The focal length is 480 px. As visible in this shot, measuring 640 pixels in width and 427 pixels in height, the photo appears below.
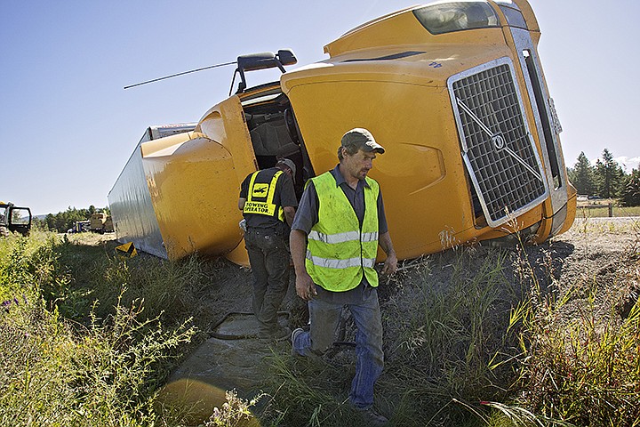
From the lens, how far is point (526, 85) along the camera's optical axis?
370cm

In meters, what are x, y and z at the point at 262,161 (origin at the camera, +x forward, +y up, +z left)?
(5.13, 0.55, 0.61)

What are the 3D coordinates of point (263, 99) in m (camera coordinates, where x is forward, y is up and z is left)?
(5.17, 1.22, 0.60)

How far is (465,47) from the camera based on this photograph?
376cm

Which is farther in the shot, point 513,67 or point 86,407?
point 513,67

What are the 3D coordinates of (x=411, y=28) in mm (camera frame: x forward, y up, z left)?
(4082, 1569, -771)

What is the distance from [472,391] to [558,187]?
2091mm

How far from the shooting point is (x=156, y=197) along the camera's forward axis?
5.92 meters

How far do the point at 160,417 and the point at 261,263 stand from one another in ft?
5.62

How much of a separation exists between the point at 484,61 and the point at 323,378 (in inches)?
97.8

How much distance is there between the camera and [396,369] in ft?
9.96

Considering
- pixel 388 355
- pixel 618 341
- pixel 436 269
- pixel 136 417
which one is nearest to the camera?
pixel 618 341

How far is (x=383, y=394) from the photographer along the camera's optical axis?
2.85 m

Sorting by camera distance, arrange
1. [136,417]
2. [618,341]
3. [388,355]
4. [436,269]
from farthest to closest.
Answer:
[436,269] → [388,355] → [136,417] → [618,341]

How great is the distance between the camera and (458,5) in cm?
394

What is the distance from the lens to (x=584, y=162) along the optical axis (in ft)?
211

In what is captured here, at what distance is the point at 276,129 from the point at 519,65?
2.41m

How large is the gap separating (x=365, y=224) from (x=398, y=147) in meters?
0.99

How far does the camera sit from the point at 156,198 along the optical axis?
232 inches

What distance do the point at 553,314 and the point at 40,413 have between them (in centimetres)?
248

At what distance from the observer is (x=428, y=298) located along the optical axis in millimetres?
3256

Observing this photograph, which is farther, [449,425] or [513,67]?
[513,67]
